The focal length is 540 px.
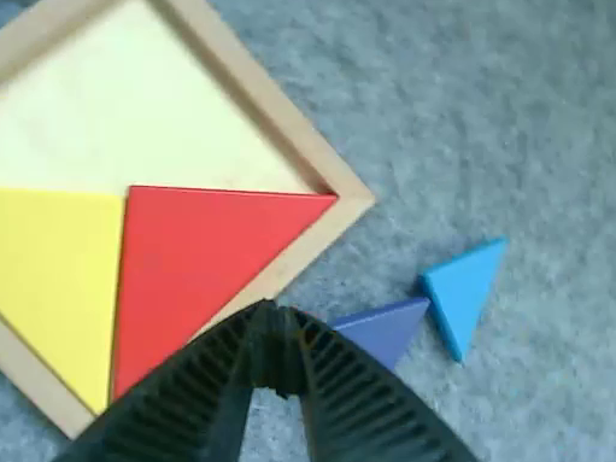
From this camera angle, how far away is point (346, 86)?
197 millimetres

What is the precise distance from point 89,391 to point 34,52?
0.11 metres

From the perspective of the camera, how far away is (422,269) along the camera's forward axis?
198 mm

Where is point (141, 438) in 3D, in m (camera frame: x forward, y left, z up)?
(0.084, 0.025, -0.032)

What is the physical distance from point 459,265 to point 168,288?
0.325 feet

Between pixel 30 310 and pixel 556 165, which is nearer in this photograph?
pixel 30 310

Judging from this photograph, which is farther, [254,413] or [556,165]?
[556,165]

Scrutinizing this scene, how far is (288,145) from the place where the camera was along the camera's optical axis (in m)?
0.18

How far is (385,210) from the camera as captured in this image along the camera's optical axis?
0.644 feet

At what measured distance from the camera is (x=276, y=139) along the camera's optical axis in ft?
0.61

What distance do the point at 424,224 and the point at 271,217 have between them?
5.8 cm

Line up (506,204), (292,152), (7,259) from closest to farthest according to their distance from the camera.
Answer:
(7,259), (292,152), (506,204)

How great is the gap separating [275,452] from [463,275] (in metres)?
0.09

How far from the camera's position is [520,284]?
0.20 m

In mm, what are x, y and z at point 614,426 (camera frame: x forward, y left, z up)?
(208, -116, -74)

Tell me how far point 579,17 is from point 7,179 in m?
0.22

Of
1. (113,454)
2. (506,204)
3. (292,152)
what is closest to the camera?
(113,454)

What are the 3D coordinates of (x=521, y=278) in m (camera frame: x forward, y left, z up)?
(0.205, -0.080, -0.018)

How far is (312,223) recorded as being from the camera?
0.18 metres

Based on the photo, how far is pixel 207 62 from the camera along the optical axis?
0.605 ft

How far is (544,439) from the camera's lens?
202mm

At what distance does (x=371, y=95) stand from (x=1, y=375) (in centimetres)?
15.3

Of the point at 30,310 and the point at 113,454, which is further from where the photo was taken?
the point at 30,310
